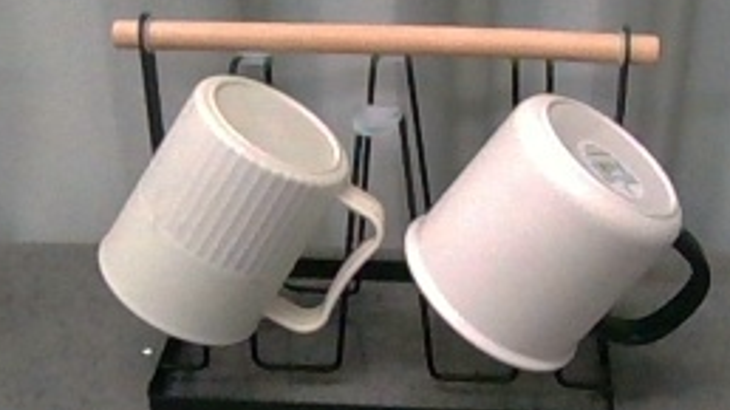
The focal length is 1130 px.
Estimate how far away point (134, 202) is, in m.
0.500
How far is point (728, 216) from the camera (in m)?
0.698
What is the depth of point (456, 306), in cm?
47.1
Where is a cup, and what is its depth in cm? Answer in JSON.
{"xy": [555, 219], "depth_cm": 44.5}
